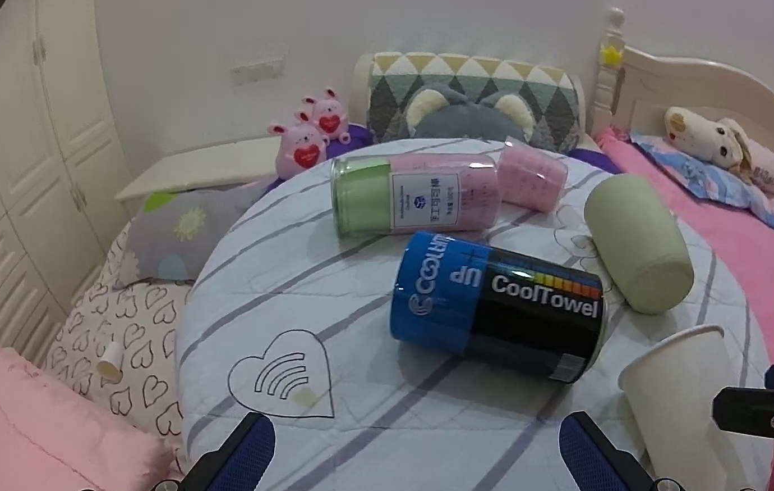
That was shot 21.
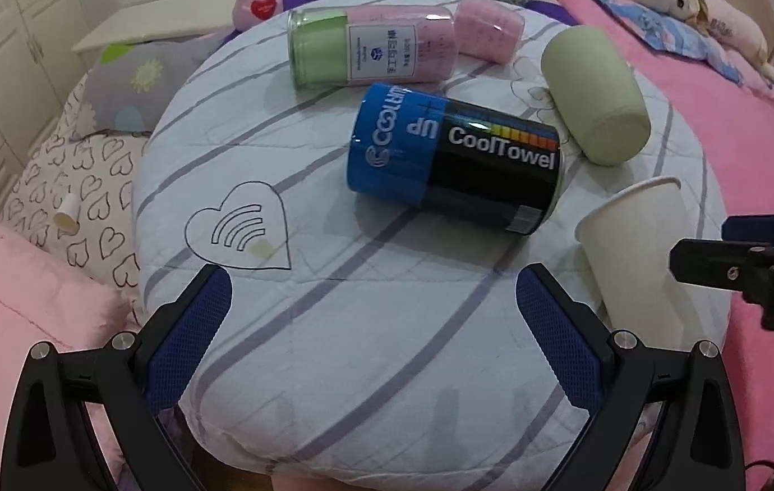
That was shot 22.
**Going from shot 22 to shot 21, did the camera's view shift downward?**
no

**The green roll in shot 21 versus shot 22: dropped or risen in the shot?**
dropped

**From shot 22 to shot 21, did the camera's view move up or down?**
up

